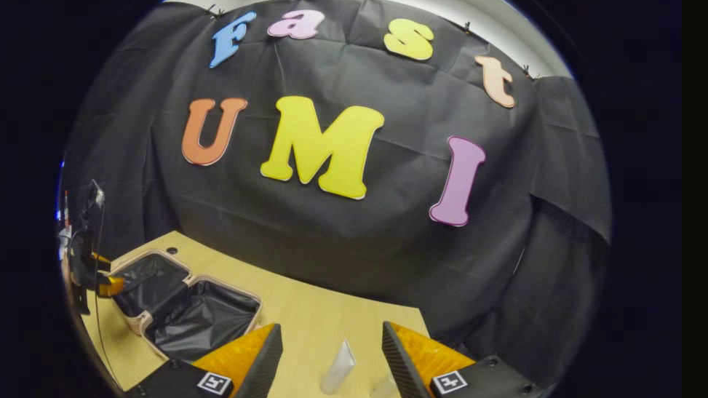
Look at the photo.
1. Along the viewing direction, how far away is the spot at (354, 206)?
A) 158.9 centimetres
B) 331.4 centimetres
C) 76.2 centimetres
C)
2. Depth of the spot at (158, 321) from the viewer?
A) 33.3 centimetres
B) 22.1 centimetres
A)
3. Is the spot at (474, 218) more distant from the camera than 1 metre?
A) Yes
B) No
B)
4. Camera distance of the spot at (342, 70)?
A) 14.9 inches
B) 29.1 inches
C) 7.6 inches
B)
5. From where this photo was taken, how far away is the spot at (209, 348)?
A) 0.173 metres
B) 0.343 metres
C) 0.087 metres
B)
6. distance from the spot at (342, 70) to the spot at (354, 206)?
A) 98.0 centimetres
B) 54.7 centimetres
B)
